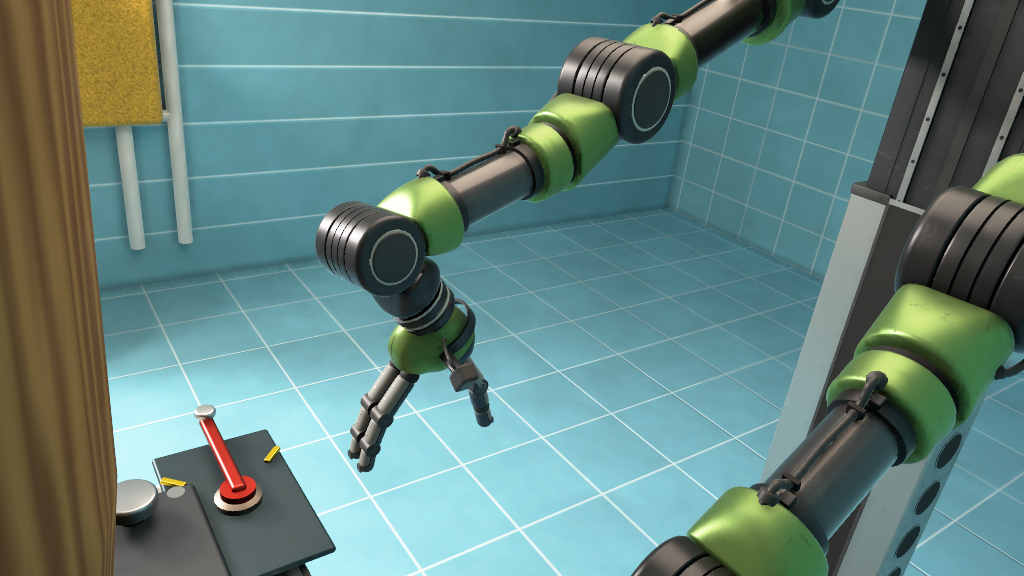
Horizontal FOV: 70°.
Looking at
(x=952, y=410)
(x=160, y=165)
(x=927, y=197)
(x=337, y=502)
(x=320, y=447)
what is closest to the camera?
(x=952, y=410)

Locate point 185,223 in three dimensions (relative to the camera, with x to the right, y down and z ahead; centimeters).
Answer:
(-132.0, -26.1, 295.2)

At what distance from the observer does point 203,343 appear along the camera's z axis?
2658 millimetres

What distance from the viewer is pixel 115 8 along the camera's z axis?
247.6 centimetres

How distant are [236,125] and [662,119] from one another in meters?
2.552

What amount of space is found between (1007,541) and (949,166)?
1715 mm

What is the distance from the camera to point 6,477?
247 mm

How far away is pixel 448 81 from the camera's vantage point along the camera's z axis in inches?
134.99

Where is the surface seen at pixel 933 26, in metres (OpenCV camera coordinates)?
(0.569, -0.353, 0.985)

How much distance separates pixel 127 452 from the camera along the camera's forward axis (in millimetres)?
2095

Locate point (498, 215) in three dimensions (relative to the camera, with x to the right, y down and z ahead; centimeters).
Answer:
(-7.3, -39.1, 393.5)

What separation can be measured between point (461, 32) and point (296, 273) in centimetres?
133.4

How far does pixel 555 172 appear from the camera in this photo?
729mm

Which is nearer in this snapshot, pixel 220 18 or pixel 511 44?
pixel 220 18

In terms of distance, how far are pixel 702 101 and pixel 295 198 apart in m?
2.461

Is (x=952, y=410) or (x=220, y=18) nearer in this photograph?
(x=952, y=410)

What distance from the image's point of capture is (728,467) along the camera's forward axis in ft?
7.654

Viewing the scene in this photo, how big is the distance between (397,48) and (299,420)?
1.739 meters

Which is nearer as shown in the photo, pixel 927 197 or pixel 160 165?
pixel 927 197

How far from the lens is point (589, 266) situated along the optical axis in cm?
369.2

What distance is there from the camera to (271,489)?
0.796 metres

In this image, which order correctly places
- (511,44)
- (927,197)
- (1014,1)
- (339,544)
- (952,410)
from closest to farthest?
1. (952,410)
2. (1014,1)
3. (927,197)
4. (339,544)
5. (511,44)

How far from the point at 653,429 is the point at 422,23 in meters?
2.019
